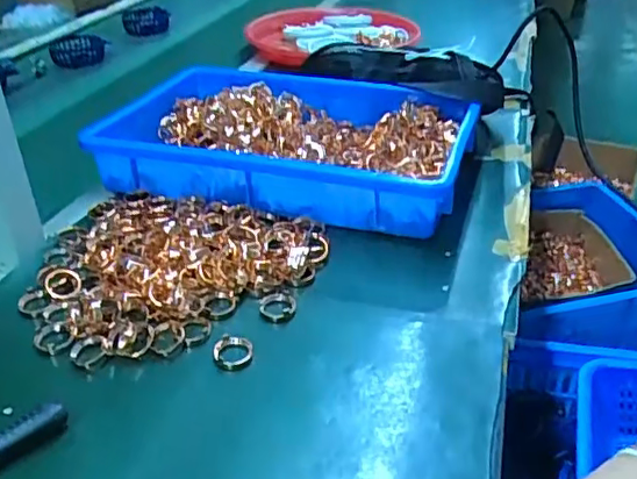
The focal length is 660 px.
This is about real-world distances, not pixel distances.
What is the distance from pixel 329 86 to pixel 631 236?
3.243 ft

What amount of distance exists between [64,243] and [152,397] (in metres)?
0.193

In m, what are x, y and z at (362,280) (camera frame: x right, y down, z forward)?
(0.034, 0.033, 0.516)

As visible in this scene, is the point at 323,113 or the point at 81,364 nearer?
the point at 81,364

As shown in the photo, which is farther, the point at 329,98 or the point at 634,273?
the point at 634,273

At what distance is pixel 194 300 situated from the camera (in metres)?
0.484

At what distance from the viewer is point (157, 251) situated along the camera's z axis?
1.684 ft

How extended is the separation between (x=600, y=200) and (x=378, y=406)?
125.3 cm

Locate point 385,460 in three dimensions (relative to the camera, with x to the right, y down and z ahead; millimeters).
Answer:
(39, 130, 383)

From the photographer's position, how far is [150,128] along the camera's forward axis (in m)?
0.700

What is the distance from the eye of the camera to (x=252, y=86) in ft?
2.384

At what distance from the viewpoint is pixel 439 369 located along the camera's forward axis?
446mm

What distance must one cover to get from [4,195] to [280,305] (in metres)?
0.238

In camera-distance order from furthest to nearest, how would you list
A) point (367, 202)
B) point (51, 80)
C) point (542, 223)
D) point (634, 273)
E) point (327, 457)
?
point (542, 223) → point (634, 273) → point (51, 80) → point (367, 202) → point (327, 457)

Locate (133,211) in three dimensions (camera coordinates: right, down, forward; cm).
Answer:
(-16.7, -2.6, 59.1)

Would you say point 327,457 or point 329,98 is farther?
point 329,98

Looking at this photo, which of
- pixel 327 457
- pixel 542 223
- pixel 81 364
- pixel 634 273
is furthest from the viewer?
pixel 542 223

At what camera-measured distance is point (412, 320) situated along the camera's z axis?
481mm

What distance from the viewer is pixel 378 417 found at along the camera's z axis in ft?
1.348

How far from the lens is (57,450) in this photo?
0.389 m

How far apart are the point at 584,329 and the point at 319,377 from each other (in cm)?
91.5

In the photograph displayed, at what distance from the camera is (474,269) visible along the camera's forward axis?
55.0 centimetres

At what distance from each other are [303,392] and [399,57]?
474 mm
